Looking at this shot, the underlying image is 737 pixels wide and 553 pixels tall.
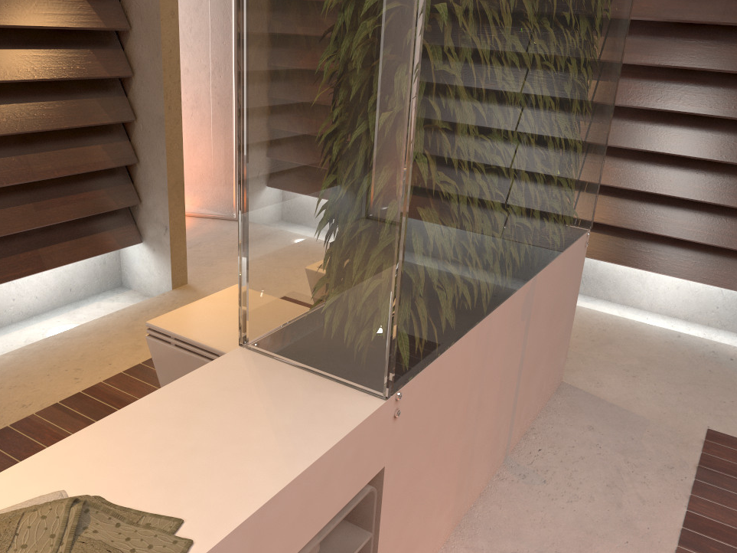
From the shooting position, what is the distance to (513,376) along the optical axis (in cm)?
196

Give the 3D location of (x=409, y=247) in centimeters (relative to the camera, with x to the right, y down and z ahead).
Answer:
(7, -5, 116)

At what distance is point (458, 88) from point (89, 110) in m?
2.14

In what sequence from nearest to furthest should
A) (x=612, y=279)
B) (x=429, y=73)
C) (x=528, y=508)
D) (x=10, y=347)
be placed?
(x=429, y=73), (x=528, y=508), (x=10, y=347), (x=612, y=279)

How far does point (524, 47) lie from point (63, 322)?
7.81 ft

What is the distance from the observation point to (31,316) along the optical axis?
3.00 metres

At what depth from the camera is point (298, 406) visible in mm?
1200

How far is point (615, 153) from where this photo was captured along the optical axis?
328 cm

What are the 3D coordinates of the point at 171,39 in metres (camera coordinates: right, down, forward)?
(-0.83, -0.99, 2.85)

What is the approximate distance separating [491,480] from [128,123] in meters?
2.20

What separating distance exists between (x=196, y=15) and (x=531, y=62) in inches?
117

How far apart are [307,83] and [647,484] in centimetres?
161

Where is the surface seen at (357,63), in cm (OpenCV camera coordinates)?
(-2, -34, 107)

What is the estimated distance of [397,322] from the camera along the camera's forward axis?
1.19 meters

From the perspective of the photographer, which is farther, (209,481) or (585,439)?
(585,439)

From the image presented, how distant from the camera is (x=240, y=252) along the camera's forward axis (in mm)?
1319

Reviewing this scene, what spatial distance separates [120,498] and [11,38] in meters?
2.21

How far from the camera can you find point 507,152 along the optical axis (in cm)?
146

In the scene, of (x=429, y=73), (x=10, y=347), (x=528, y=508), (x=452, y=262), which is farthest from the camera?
(x=10, y=347)

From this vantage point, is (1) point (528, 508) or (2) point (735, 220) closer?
(1) point (528, 508)

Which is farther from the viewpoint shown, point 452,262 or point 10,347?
point 10,347

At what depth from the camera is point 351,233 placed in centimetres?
117

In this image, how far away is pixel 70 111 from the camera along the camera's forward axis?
2759 mm
